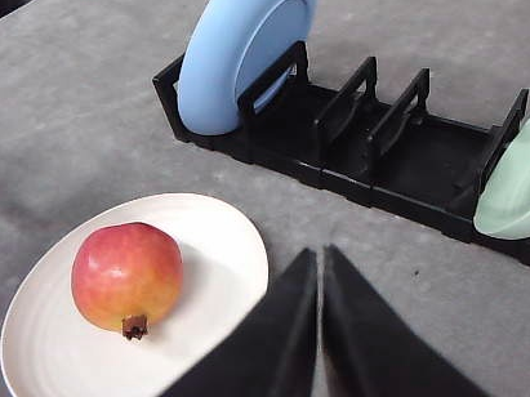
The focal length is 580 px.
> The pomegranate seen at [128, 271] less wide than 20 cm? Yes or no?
yes
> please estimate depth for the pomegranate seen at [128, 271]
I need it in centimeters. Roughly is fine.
That's 41 cm.
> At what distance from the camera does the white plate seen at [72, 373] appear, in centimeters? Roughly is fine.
Somewhere near 42 cm.
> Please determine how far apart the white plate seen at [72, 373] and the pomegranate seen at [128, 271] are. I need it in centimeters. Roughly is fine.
~8 cm
